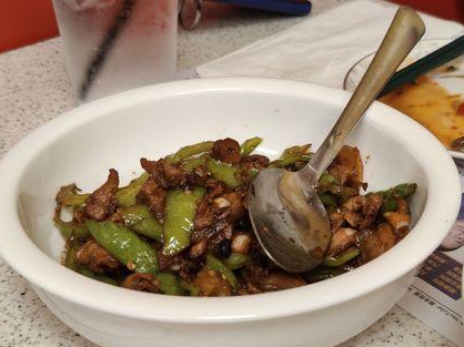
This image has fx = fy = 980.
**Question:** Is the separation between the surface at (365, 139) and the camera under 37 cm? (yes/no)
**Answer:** No.

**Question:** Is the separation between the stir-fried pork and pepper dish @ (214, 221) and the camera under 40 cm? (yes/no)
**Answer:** No.

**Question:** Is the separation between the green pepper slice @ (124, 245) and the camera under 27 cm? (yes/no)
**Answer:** No.

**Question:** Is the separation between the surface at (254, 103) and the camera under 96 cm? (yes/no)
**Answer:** Yes.

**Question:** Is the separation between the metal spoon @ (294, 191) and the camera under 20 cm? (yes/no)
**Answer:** No.

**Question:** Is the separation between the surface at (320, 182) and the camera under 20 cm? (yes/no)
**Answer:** No.

